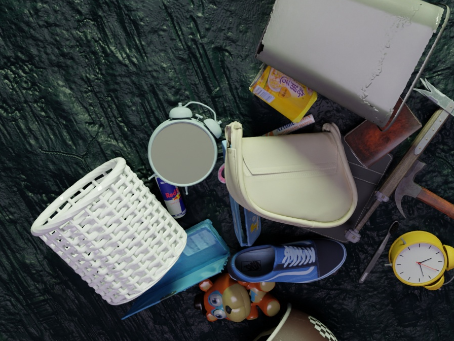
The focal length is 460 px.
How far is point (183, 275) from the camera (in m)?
0.87
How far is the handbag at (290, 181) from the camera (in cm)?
81.1
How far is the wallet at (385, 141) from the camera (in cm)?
81.7
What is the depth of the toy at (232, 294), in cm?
96.3
